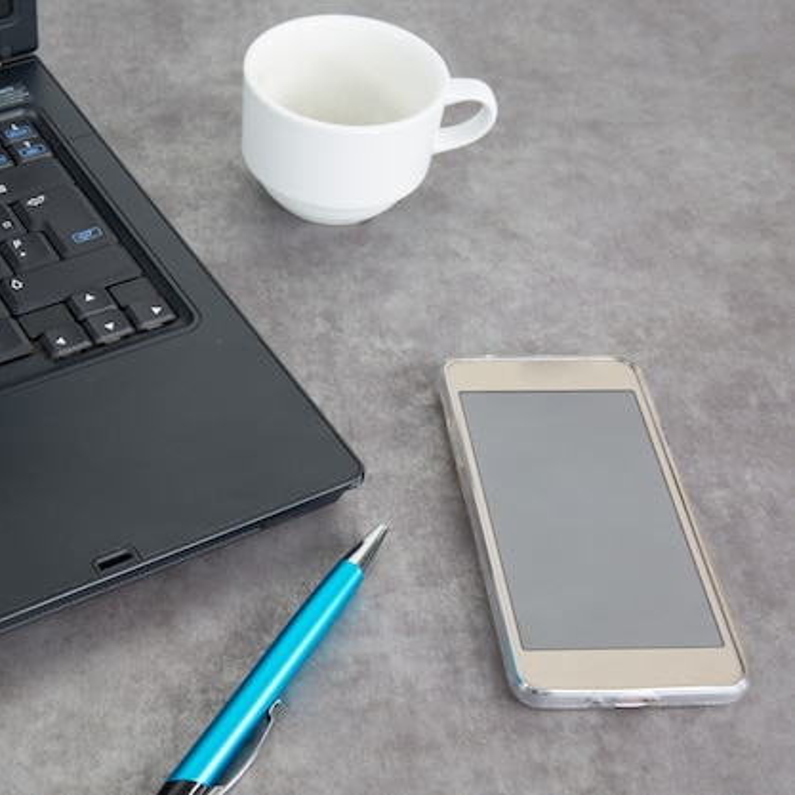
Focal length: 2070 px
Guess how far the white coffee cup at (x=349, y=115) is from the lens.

It's about 0.842 m away.

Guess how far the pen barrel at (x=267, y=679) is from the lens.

It's about 0.658 m away.

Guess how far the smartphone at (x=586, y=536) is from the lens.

It's about 0.701 m away.

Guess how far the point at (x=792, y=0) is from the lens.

It's about 0.969 m away.

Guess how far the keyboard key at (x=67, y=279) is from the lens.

It's about 0.747 m away.

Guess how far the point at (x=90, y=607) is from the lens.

It's about 0.686 m away.

